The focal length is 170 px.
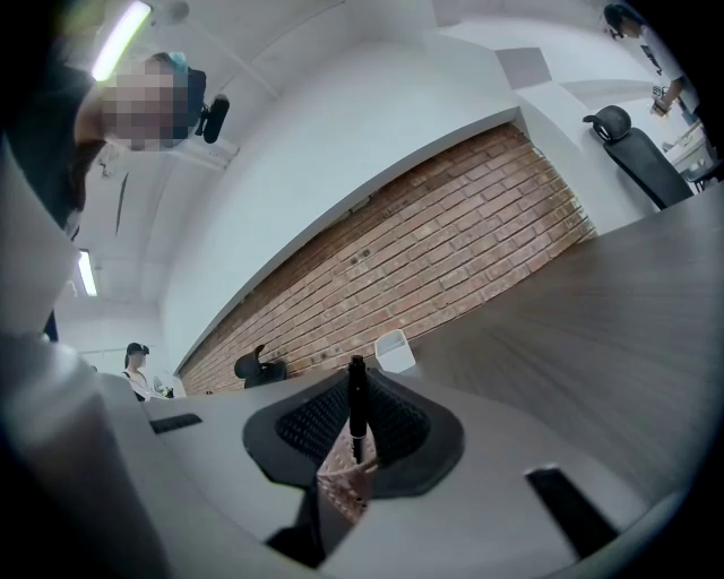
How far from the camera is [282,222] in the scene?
859 mm

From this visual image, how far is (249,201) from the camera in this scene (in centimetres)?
101.0

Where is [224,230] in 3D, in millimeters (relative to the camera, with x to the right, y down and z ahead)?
(-1130, -460, 1136)

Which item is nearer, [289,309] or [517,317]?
[517,317]

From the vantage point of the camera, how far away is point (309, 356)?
921 mm

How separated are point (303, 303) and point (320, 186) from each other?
0.639m

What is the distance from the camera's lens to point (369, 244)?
80.7 cm

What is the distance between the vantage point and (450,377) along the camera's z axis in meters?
0.267

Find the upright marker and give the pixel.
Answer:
(355, 406)

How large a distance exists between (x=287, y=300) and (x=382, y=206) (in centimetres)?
76.3

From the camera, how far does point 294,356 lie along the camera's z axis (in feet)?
3.164

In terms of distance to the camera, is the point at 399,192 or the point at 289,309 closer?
the point at 399,192

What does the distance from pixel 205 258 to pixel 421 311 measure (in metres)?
1.880

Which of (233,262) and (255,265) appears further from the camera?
(233,262)

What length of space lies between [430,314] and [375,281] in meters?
0.290

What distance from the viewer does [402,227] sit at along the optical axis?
2.460 feet

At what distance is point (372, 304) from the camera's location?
788 mm

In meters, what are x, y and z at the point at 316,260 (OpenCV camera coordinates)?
(-0.258, -0.143, 0.923)
